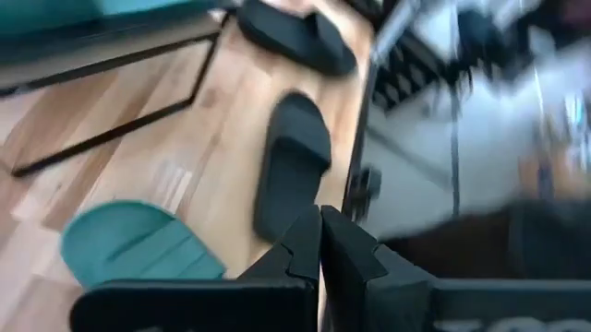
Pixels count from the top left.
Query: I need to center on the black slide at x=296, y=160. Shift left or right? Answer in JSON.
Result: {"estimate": "left"}
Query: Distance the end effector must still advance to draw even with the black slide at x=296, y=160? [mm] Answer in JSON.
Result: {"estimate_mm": 283}
